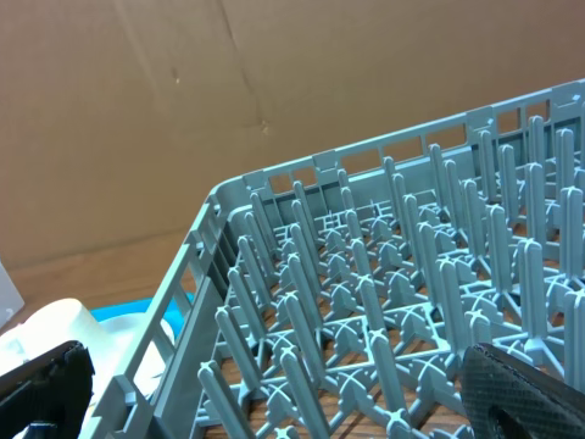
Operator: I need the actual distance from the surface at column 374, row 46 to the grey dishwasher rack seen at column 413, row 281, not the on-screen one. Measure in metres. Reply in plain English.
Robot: I get 0.317 metres.
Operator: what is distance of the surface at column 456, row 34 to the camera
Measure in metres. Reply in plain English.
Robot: That's 0.507 metres.
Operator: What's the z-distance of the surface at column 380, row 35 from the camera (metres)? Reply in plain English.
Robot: Around 0.517 metres.
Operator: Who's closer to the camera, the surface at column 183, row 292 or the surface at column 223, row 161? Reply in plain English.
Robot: The surface at column 183, row 292 is the nearer one.
